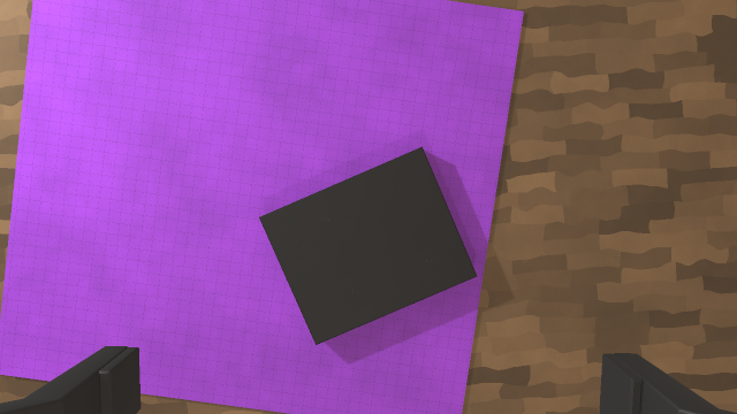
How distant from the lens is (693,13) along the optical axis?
40.1 cm

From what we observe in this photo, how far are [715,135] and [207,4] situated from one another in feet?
1.280

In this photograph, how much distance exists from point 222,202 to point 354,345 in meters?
0.147

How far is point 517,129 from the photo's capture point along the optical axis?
0.406m

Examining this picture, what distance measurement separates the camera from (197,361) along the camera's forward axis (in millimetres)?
412

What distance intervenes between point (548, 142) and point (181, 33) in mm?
284

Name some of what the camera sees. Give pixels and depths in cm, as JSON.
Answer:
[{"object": "box", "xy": [369, 246], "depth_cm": 38.7}]

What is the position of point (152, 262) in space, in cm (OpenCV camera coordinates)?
(-16.3, 4.2, 40.8)

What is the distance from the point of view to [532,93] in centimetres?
40.4

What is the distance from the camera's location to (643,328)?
1.362 feet

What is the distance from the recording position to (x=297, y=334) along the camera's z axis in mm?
412

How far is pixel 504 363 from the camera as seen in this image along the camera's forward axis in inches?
16.39

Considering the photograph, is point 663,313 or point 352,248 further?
point 663,313

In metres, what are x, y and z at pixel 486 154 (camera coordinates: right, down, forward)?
(0.088, -0.039, 0.404)

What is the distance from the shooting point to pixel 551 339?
41.5cm

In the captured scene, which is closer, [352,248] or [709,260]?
[352,248]

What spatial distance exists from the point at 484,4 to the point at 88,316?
0.379 metres
